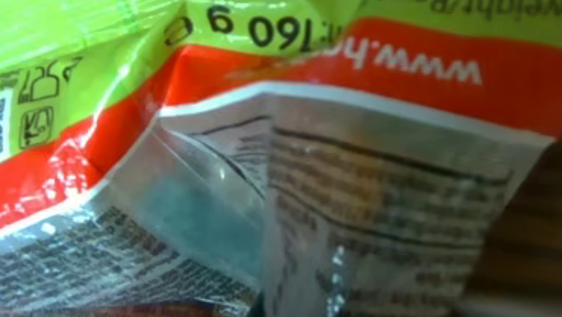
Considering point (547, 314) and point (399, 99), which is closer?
point (399, 99)

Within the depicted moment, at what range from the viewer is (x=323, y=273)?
0.062 metres

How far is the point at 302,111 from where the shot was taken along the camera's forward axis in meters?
0.064

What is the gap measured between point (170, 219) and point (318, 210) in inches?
1.38

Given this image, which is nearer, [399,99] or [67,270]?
[399,99]

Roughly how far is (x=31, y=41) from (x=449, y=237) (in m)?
0.082

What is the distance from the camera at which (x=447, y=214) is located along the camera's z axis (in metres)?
0.060

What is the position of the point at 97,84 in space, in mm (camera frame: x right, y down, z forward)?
(-31, -13, 85)

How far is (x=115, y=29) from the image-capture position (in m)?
0.087

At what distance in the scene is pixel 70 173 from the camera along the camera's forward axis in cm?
8.4

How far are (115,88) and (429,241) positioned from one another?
0.056 metres

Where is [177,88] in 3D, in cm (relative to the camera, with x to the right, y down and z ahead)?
(-1.7, -1.1, 8.0)

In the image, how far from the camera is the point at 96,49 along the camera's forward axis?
8.9 cm

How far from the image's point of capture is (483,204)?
6.1 centimetres

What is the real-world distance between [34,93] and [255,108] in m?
0.045

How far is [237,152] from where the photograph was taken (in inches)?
3.13

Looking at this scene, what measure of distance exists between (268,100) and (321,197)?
0.054 ft

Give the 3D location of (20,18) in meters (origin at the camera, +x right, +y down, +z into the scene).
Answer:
(-0.048, -0.026, 0.092)

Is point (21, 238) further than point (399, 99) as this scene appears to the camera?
Yes

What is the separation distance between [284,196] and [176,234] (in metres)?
0.030

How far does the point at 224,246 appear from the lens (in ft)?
0.290
